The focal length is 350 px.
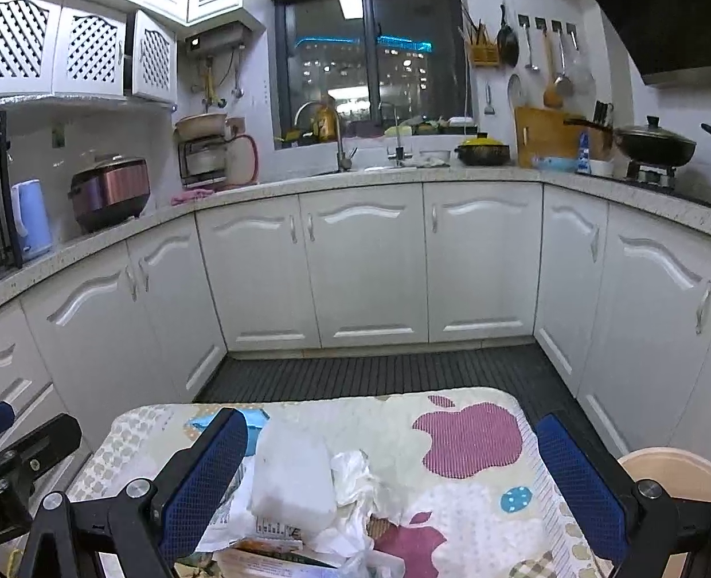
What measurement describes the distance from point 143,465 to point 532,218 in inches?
54.91

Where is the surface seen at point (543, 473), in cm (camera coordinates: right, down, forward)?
(18.7, 18.4, 28.4)

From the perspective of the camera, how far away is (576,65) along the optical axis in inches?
44.68

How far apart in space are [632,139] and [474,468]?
1.062 m

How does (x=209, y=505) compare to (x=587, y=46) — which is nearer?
(x=209, y=505)

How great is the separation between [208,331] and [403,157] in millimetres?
1170

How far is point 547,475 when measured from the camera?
280mm

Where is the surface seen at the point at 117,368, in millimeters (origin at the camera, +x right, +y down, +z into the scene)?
(-676, 208, 814)

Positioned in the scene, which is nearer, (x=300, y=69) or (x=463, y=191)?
(x=463, y=191)

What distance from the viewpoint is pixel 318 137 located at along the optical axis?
170.4cm

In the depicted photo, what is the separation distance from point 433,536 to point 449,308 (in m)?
1.198

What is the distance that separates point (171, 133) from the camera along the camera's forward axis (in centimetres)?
150.1

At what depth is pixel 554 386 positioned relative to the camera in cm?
111.4

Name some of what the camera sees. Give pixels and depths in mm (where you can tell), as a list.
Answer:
- dark ribbed floor mat (384,371): 1360 mm
- white pack (292,477)
- beige round bin (682,480)
- carton (284,572)

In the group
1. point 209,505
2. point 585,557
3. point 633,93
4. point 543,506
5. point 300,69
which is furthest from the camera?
point 300,69

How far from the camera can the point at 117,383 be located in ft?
2.633

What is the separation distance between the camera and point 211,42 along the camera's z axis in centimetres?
137.9

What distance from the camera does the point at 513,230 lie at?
4.137 ft
